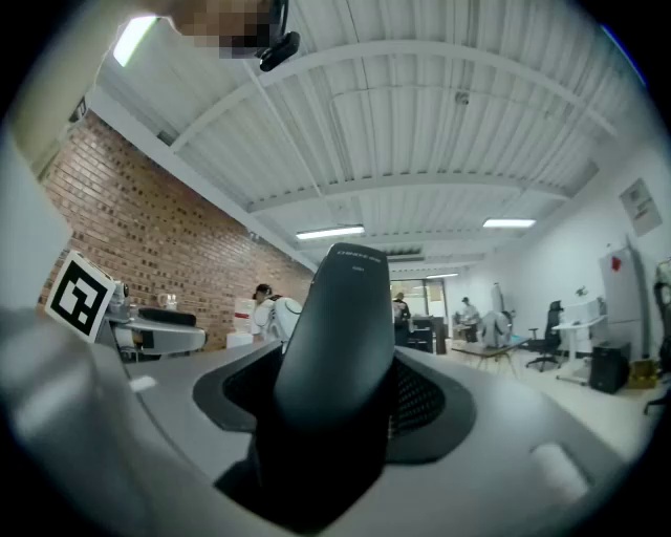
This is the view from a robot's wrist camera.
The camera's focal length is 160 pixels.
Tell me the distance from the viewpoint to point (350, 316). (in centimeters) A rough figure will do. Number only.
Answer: 9
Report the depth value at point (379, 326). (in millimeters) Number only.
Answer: 93
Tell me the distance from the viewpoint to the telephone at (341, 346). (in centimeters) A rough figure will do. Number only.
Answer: 8
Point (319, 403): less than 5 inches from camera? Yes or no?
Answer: Yes
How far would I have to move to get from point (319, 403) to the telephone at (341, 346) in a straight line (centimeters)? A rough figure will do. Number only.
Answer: 3
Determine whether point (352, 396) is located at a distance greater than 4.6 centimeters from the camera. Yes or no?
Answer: Yes
